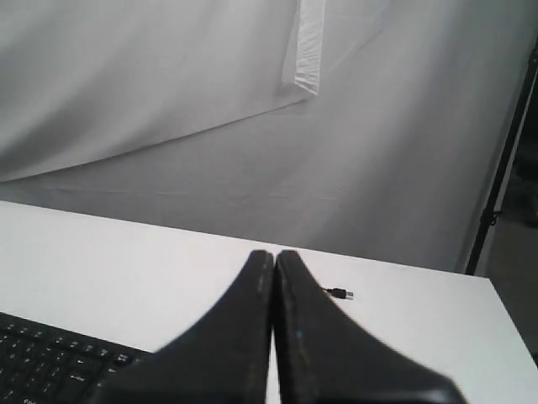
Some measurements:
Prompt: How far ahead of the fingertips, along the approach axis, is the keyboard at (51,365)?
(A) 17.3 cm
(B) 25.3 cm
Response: (B) 25.3 cm

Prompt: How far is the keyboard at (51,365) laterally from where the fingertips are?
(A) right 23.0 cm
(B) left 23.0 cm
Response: (B) left 23.0 cm

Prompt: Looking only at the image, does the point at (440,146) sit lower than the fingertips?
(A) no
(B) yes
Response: (A) no

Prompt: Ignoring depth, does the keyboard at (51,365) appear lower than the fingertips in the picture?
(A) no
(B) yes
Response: (B) yes

